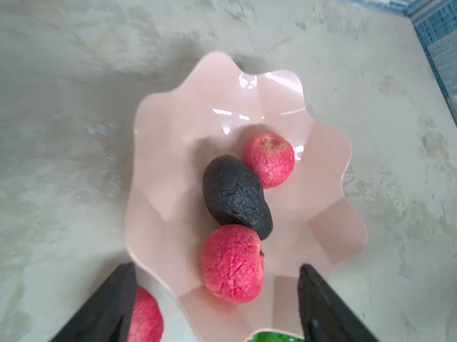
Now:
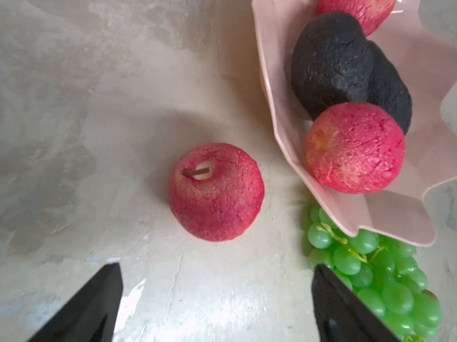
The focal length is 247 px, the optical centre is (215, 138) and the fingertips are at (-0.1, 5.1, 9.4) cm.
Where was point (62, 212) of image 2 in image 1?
out of view
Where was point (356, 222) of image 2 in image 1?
[252, 326]
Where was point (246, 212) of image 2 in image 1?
out of view
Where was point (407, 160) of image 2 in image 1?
[318, 241]
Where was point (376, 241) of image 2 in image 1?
out of view
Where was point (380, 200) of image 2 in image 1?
[287, 291]
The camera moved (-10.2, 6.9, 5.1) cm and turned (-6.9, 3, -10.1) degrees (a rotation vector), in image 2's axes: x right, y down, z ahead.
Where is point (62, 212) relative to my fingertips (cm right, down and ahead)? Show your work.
In image 1: out of view, so can't triangulate
Estimated depth ≈ 13.5 cm
Right of the camera ≈ -8.3 cm
Down from the camera ≈ 3.8 cm
Offset = (right, down, depth) − fingertips = (-8.3, 3.8, 13.5) − (-0.1, 5.1, 9.4) = (-8.2, -1.3, 4.1) cm
Is that point where the fingertips would close? no
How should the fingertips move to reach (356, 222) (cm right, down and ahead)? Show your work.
In image 1: (252, 326)
Lens distortion: small
With the camera's turn undone = (252, 326) rotated by (6.9, -3, 10.1) degrees = (208, 285)
Shift in x = 208 − 356 = -148 px
Pixels from centre = 208 − 215 = -7 px
Depth = (focal length × move right − pixels from centre × move ahead) ÷ shift = (247 × (-10.2) − (-7) × 5.1) ÷ (-148) = (-2519.4 − (-35.7)) ÷ (-148) = -2483.7 ÷ (-148) = 16.8 cm
Right of the camera ≈ 9.6 cm
Down from the camera ≈ 5.4 cm
Offset = (right, down, depth) − fingertips = (9.6, 5.4, 16.8) − (-0.1, 5.1, 9.4) = (9.7, 0.3, 7.4) cm
Is that point where the fingertips would close? no
